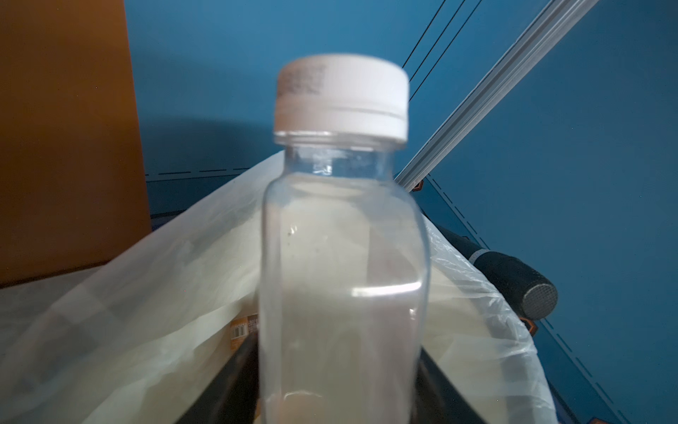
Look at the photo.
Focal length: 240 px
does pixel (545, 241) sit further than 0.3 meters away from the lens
yes
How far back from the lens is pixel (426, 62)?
Pixel (426, 62) lies at roughly 0.370 meters from the camera.
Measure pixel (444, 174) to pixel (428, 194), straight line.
The Euclidean distance from pixel (444, 174) to pixel (428, 194) measures 0.067 meters.
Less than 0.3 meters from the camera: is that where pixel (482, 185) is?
no
